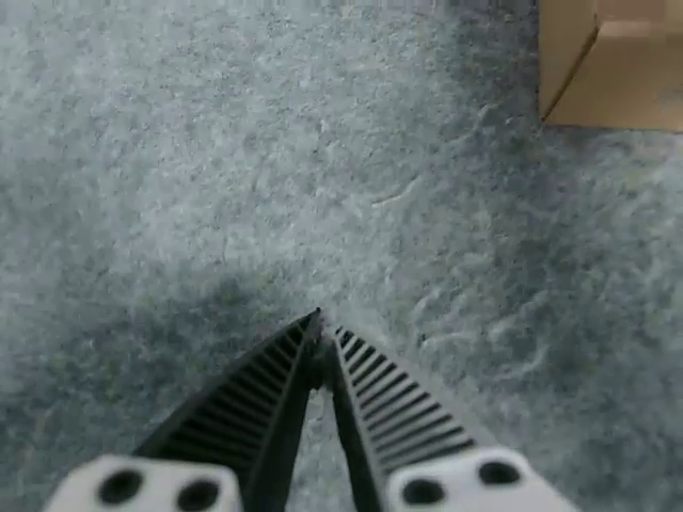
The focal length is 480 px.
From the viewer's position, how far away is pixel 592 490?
0.497ft

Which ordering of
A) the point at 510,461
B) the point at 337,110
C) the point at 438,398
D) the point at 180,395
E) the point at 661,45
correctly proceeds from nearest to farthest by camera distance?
the point at 510,461
the point at 438,398
the point at 661,45
the point at 180,395
the point at 337,110

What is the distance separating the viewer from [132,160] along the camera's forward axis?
19.4cm

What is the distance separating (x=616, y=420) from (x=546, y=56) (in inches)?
5.24

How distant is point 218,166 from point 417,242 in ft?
0.275

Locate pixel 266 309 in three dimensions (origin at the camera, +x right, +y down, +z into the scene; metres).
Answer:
(-0.027, 0.020, 0.174)

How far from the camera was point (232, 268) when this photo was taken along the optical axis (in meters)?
0.179

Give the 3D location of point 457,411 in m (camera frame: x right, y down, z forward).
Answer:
(0.022, 0.030, 0.093)

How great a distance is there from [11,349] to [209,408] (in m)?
0.124

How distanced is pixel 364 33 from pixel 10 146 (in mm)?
155

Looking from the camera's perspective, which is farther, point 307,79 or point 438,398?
point 307,79

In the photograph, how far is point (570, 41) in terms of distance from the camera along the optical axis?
0.528 ft

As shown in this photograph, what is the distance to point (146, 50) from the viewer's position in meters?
0.209

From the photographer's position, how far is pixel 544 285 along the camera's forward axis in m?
0.170

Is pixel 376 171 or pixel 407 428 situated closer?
pixel 407 428

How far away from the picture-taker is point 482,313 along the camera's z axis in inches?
6.64

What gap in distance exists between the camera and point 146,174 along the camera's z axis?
19.2cm

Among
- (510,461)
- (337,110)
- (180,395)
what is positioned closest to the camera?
(510,461)

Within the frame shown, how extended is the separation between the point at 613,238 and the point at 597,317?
3.0 centimetres

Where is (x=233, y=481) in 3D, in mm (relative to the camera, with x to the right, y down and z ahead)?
(-16, 34, 74)

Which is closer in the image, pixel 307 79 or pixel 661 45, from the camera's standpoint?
pixel 661 45

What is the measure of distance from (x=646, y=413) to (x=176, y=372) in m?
0.158

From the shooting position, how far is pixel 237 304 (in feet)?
0.574
